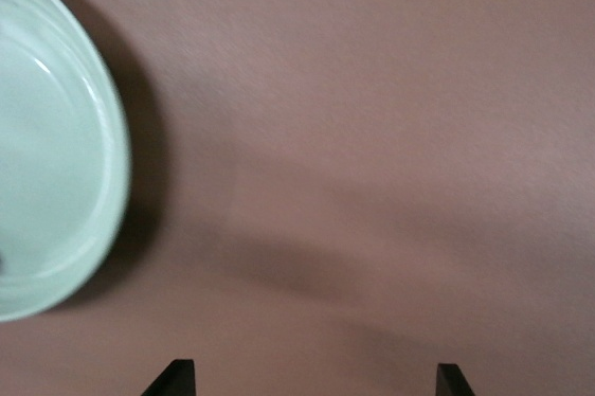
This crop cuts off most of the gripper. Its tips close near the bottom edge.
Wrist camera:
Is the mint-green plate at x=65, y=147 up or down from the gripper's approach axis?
Go up.
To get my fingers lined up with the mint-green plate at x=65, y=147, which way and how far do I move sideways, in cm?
I'd say 14.4 centimeters left.
